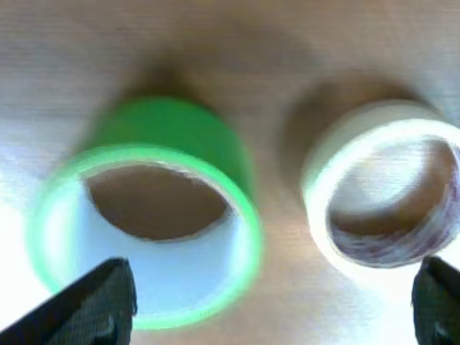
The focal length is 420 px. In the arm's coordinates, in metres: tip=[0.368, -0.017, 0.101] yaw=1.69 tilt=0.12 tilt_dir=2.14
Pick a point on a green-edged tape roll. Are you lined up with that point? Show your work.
Green-edged tape roll: pixel (193, 271)
Where the gripper would land: (255, 111)
Error right in the picture ≈ -0.032 m
Error up in the picture ≈ -0.072 m
Picture right, in the arm's axes = (cos(yaw), sin(yaw)) = (cos(1.69), sin(1.69)) = (-0.119, 0.993)
Picture up, in the arm's axes = (-sin(yaw), cos(yaw)) = (-0.993, -0.119)
Move = error right * picture right + error up * picture up = -0.032 * (-0.119, 0.993) + (-0.072) * (-0.993, -0.119) = (0.075, -0.023) m
Goal = tip + move = (0.368, -0.017) + (0.075, -0.023) = (0.443, -0.040) m
Distance to move = sqrt(0.075^2 + (-0.023)^2) = 0.078 m
Lined up (within 0.02 m)? 0.078 >= 0.02, so no
